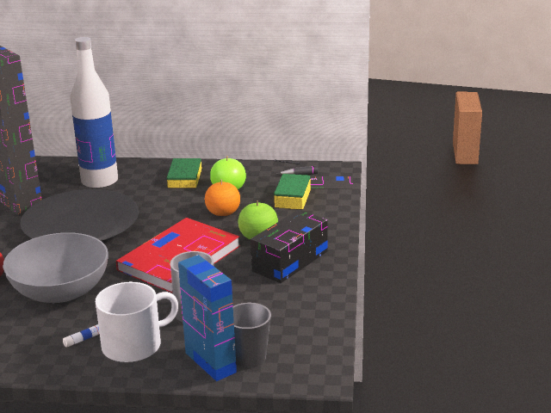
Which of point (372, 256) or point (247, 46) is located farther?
point (372, 256)

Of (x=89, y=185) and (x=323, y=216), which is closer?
(x=323, y=216)

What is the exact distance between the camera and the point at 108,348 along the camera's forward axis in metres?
1.498

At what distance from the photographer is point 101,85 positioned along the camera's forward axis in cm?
194.4

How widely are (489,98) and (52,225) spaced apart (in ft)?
9.466

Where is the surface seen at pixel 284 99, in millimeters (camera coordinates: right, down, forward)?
(21, -246, 2278)

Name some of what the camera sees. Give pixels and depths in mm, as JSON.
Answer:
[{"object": "book", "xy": [173, 243], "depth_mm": 1769}]

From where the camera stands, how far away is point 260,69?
2249 mm

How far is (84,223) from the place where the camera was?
6.155 feet

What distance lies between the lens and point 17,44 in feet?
7.462

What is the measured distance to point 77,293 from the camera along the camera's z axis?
1.612 meters

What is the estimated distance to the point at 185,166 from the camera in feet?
6.680

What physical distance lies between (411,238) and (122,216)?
5.251 feet

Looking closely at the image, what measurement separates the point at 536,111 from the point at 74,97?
2743 millimetres

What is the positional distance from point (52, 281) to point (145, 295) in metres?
0.240

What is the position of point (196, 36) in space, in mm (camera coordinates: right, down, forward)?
(-177, -382, 2226)

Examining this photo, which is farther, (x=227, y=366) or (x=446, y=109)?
(x=446, y=109)

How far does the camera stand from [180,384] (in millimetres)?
1447
